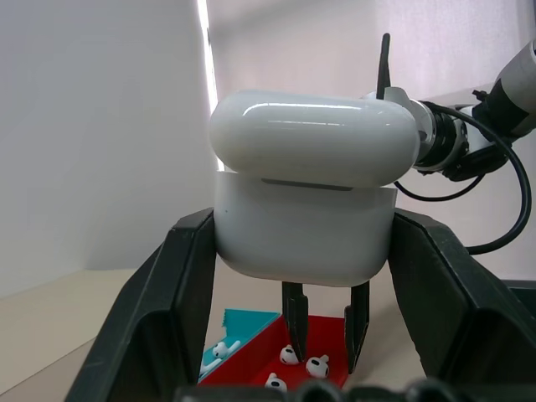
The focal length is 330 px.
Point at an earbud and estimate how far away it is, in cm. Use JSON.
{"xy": [316, 368], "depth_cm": 26.0}
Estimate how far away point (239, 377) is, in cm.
25.5
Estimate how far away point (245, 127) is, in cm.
7.3
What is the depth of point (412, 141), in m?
0.07
